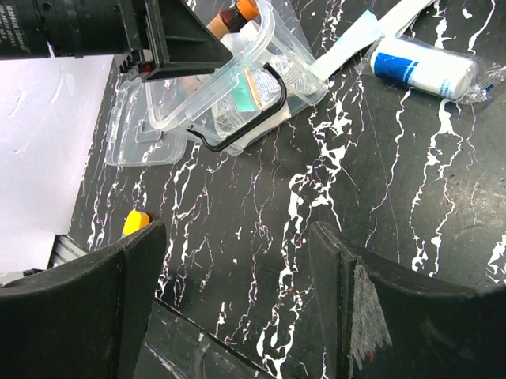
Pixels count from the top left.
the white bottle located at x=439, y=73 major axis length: 0.084m.
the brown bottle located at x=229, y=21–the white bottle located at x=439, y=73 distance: 0.274m.
